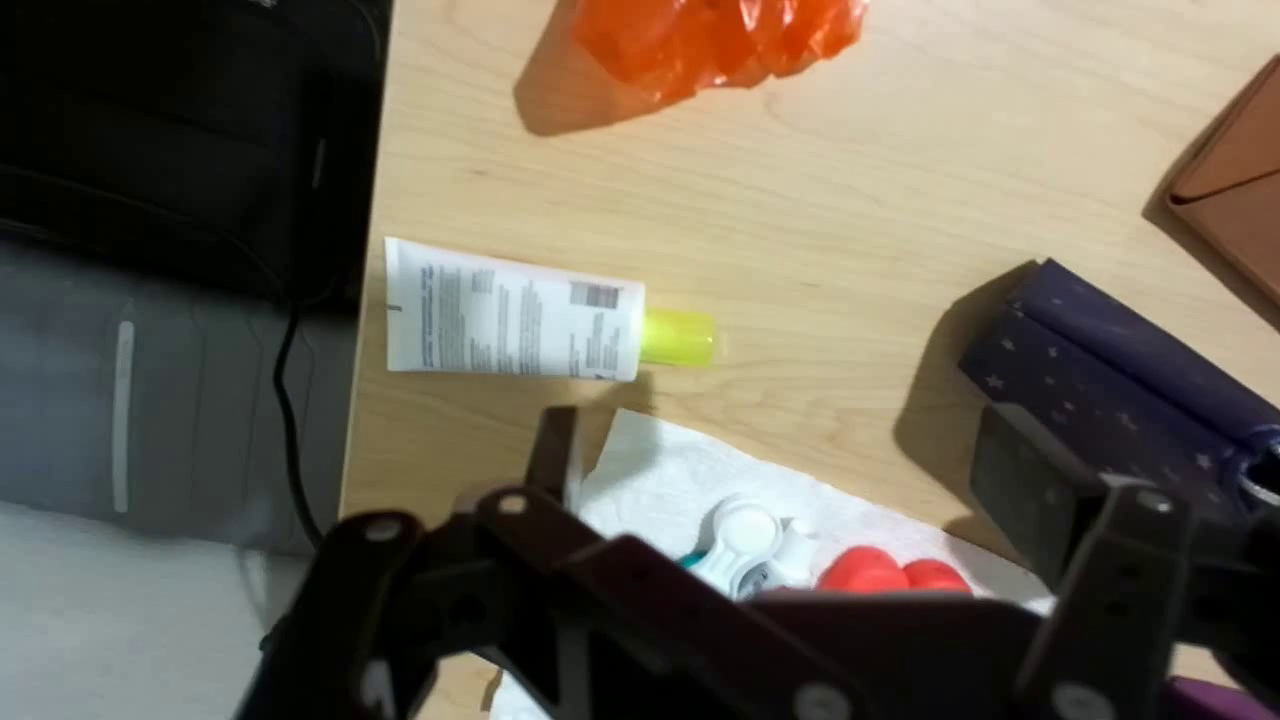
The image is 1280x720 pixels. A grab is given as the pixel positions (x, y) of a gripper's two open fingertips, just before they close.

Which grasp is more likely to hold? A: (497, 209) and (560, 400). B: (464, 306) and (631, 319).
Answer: A

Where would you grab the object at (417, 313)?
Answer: [[542, 230], [555, 389]]

